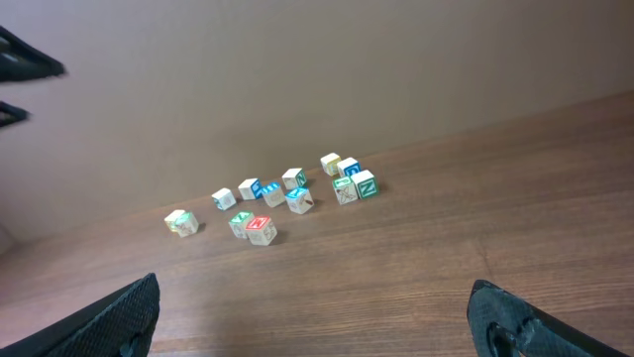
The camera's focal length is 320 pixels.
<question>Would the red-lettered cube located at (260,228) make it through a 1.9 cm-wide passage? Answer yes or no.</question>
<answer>no</answer>
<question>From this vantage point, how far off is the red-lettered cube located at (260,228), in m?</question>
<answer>about 0.454 m</answer>
